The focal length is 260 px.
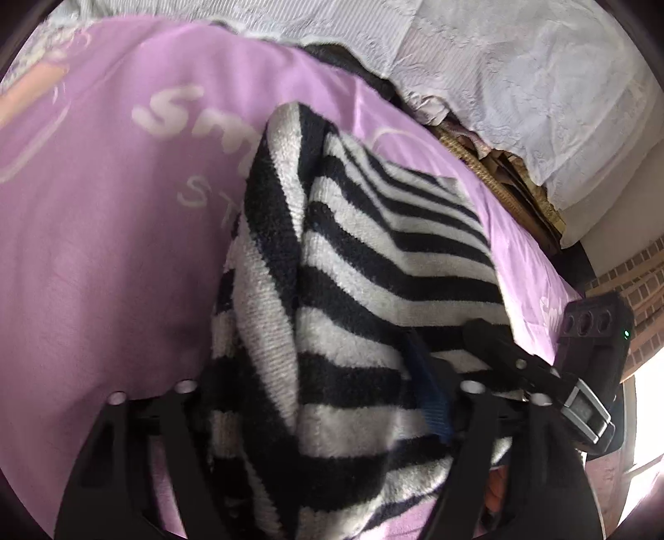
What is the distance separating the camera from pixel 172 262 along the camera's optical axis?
0.095 metres

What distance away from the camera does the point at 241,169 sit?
14.0 centimetres

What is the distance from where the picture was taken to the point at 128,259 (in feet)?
0.272

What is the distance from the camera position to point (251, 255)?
0.069m

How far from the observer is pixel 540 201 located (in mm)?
514

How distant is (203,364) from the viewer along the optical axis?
0.278ft

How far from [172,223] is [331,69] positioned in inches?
13.89

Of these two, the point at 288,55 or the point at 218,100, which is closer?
the point at 218,100

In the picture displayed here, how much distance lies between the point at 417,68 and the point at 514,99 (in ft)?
0.690

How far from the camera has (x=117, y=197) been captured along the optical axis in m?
0.089

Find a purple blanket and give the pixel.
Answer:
[104,249]

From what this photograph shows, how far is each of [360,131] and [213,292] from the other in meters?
0.228

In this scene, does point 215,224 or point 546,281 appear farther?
point 546,281

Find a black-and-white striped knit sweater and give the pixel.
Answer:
[374,258]

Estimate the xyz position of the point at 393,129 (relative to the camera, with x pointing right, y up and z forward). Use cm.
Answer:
(8.1, 18.2, 28.1)

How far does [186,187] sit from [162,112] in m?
0.079

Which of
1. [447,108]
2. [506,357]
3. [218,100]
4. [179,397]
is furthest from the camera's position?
[447,108]

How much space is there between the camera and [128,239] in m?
0.086

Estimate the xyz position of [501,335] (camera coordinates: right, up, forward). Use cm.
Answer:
(8.9, -3.2, 10.8)

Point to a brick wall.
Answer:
(639, 283)
